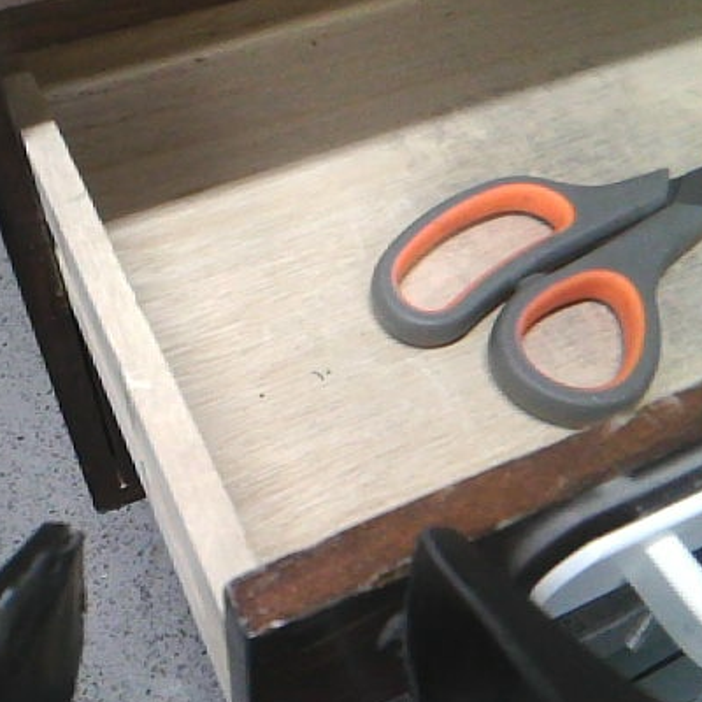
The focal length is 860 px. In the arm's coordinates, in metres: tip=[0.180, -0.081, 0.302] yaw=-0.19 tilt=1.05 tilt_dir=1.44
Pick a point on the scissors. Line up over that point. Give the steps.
Scissors: at (618, 236)
Where the gripper would land: (247, 612)
Gap right in the image ≈ 0.105 m
Gap up in the image ≈ 0.139 m
Image right, in the arm's axes = (cos(yaw), sin(yaw)) = (cos(-0.19), sin(-0.19)) = (0.982, -0.189)
Image up, in the arm's axes = (-sin(yaw), cos(yaw)) = (0.189, 0.982)
Move = gap right × image right + gap up × image up = 0.105 × (0.982, -0.189) + 0.139 × (0.189, 0.982) = (0.129, 0.117) m
New position = tip + move = (0.180, -0.081) + (0.129, 0.117) = (0.309, 0.036) m
Distance to move = √(0.129² + 0.117²) = 0.174 m
Lined up before the move (within 0.02 m)? 0.174 ≥ 0.02, so no
